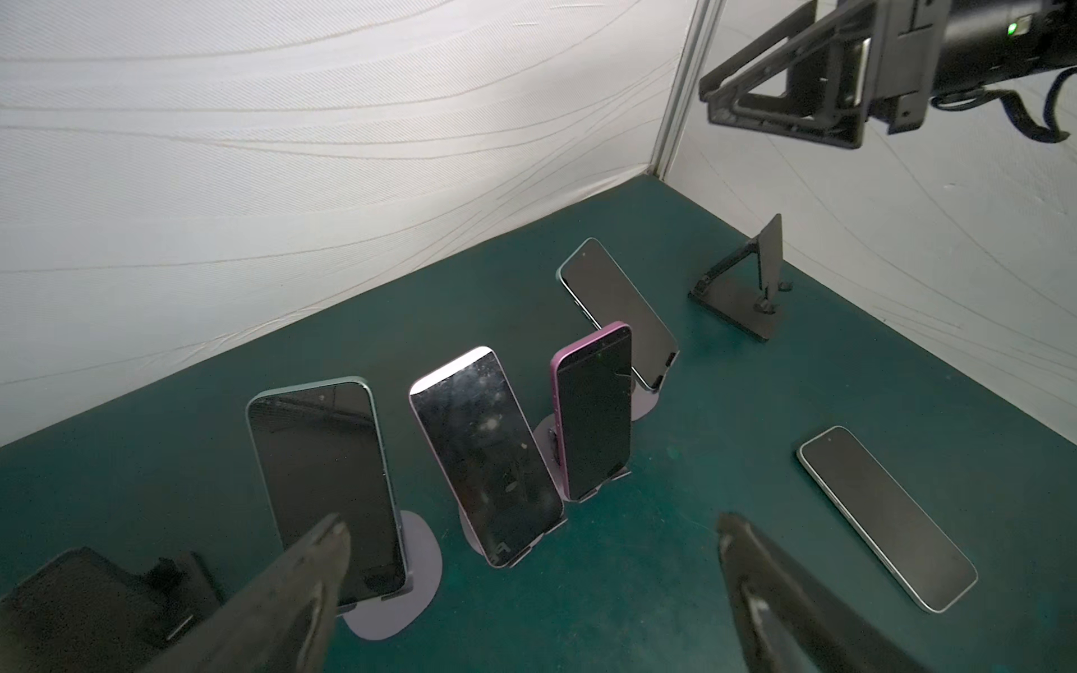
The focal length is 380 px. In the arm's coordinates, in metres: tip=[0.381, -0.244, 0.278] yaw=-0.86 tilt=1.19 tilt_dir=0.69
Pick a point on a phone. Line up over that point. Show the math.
Phone: at (899, 531)
Going straight down, the gripper lands at: (510, 637)
Offset right in the image ≈ 0.362 m
Offset up in the image ≈ 0.067 m
Image right, in the arm's axes = (cos(yaw), sin(yaw)) = (cos(-0.86), sin(-0.86)) = (0.652, -0.758)
Image up, in the arm's axes = (-sin(yaw), cos(yaw)) = (0.758, 0.652)
Move = offset right × image right + offset up × image up = 0.362 × (0.652, -0.758) + 0.067 × (0.758, 0.652) = (0.287, -0.231) m
New position = tip + move = (0.381, -0.244) + (0.287, -0.231) = (0.668, -0.475) m
Length of the move = √(0.287² + (-0.231)²) = 0.368 m
Lined up before moving (within 0.02 m)? 0.368 ≥ 0.02, so no
